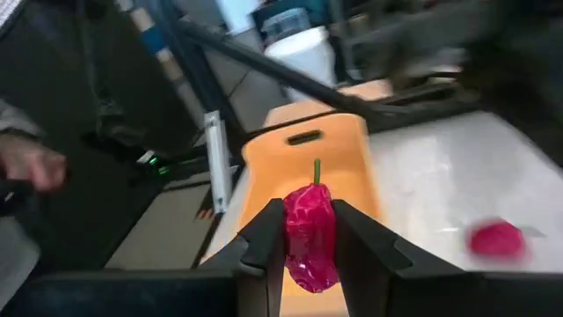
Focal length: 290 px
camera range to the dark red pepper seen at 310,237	9 centimeters
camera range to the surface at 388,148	38 centimeters
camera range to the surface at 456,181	30 centimeters
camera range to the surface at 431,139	36 centimeters
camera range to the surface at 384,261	6 centimeters
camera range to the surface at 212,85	42 centimeters
